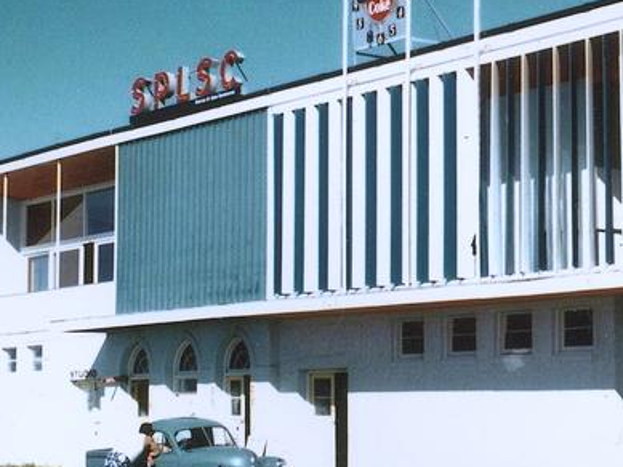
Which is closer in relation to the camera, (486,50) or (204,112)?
(486,50)

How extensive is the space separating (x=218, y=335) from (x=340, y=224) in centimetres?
530

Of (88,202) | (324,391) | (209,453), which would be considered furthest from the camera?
(88,202)

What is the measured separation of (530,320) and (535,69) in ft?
15.1

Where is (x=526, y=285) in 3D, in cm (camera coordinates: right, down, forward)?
(370, 90, 2240)

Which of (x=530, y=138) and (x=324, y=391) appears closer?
(x=530, y=138)

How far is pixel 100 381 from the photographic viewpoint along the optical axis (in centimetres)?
3364

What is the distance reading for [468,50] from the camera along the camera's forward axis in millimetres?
24442

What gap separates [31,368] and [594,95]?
1927 cm

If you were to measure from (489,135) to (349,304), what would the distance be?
169 inches

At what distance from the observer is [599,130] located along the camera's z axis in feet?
74.9

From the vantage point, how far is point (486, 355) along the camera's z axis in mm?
24503

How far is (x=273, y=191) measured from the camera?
93.8 feet

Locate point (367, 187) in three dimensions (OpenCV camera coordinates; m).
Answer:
(1.13, -0.92, 26.37)

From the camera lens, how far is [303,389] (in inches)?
1120

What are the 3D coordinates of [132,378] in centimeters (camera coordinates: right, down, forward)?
(-450, 364, 3312)

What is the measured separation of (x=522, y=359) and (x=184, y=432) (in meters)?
6.31

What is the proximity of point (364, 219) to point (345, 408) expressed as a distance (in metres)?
4.28

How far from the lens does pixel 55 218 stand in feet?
129

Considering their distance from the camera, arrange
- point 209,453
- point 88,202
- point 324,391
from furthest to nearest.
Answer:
point 88,202, point 324,391, point 209,453

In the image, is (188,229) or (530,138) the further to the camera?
(188,229)

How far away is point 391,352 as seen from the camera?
2648 centimetres

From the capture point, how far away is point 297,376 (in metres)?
28.5
